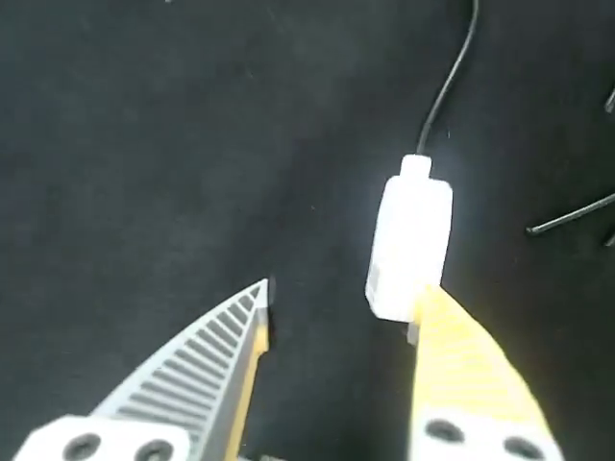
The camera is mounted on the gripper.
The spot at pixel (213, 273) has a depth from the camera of 17.7 cm.
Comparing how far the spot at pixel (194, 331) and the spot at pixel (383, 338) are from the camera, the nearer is the spot at pixel (194, 331).
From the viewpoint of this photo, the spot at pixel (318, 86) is 16.4 cm away.
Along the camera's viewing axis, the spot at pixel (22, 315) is 17.9 cm out.
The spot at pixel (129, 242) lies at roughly 17.4 cm from the camera.
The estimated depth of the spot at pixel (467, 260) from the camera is 17.9 cm.
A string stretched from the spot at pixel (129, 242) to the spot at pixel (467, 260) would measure 13.7 cm.
